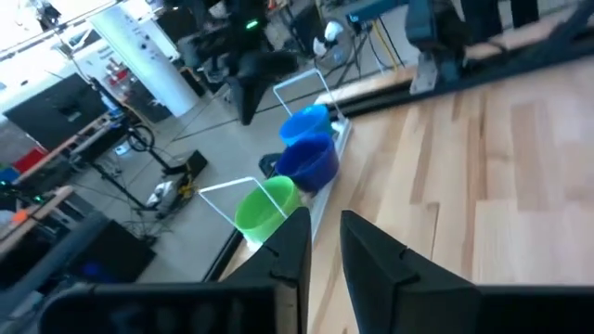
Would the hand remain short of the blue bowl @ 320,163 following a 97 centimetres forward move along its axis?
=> No.
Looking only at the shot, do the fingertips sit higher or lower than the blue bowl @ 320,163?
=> Lower.
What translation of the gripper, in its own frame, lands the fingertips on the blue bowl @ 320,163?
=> 2.5 centimetres right; 11.4 centimetres down; 40.1 centimetres forward.
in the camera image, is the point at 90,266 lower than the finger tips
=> Yes.
